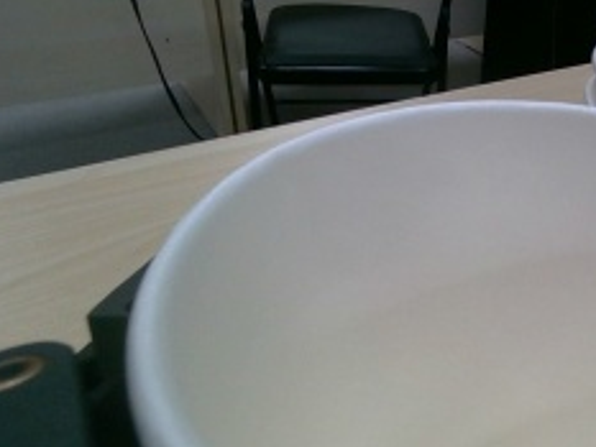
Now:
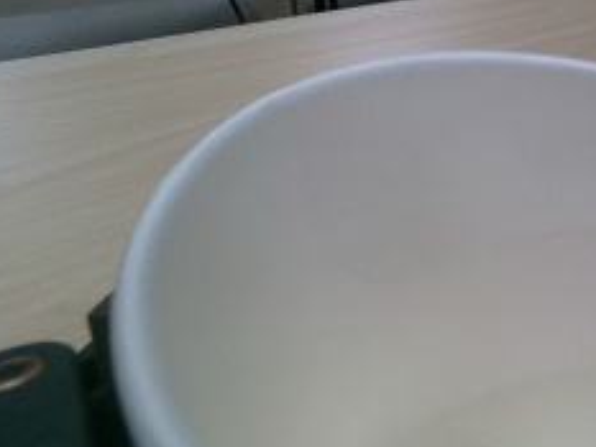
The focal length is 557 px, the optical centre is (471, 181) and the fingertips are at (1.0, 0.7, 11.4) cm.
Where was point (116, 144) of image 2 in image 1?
[83, 248]
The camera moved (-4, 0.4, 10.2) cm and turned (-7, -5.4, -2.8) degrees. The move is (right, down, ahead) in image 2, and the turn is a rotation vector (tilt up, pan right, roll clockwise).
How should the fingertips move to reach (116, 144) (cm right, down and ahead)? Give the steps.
Match in image 1: (83, 248)
Lens distortion: small
With the camera's turn undone = (83, 248) rotated by (7, 5.4, 2.8) degrees = (157, 161)
Disparity in x = 157 - 116 = 41 px
Pixels from centre = 157 - 471 = -314 px
Depth = (focal length * move right - pixels from centre * move ahead) / disparity = (557 * (-4) - (-314) * 10.2) / 41 = (-2228 - (-3202.8)) / 41 = 974.8 / 41 = 23.8 cm
Right of the camera ~ -15.4 cm
Down from the camera ~ -1.6 cm
Offset = (right, down, depth) - fingertips = (-15.4, -1.6, 23.8) - (1.0, 0.7, 11.4) = (-16.4, -2.3, 12.4) cm
Is that point where the fingertips would close? no
